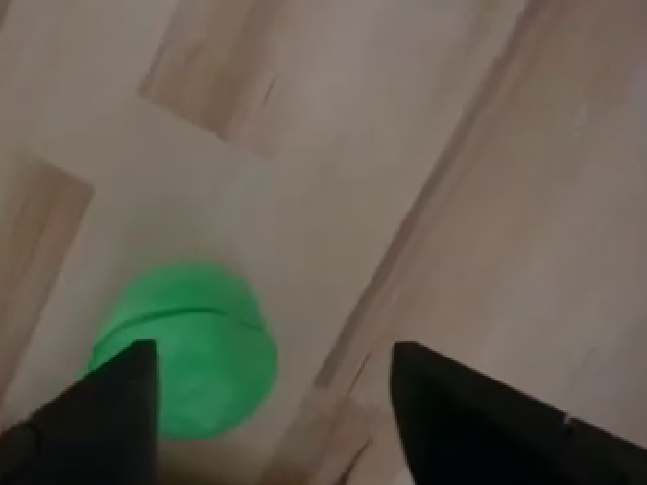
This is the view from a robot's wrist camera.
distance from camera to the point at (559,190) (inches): 8.8
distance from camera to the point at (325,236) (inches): 8.1
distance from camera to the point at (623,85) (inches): 8.7
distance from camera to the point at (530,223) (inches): 8.8
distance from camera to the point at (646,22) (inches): 8.5
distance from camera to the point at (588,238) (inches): 9.1
